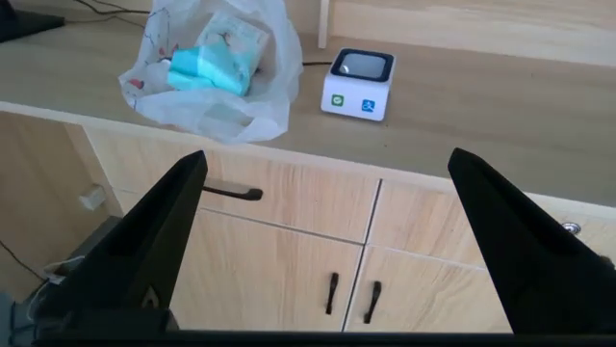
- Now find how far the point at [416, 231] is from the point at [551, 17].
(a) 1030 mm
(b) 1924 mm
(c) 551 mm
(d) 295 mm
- c
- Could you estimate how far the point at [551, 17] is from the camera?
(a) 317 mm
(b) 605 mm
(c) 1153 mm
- b
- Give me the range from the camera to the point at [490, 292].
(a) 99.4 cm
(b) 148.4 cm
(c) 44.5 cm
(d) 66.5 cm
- c
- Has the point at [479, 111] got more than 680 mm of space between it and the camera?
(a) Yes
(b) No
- b
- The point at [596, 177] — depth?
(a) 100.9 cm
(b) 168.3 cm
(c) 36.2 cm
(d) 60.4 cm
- c
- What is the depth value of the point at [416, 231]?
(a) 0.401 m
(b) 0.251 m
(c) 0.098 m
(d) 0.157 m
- a
